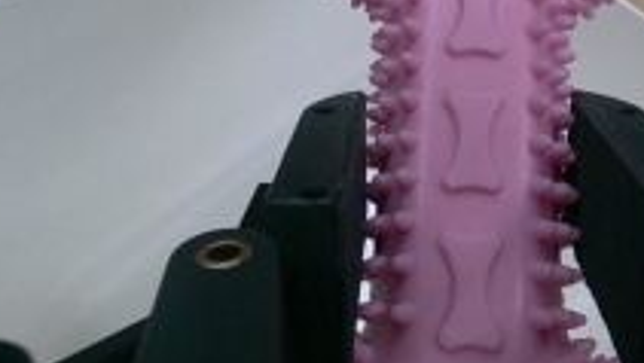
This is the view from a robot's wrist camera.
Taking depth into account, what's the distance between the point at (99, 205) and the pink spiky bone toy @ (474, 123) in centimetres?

Roughly 21.4 centimetres.

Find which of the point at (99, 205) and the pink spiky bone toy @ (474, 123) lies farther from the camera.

The point at (99, 205).

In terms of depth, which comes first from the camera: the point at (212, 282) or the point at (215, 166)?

The point at (212, 282).

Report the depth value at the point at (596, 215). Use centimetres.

Roughly 8.3 centimetres.

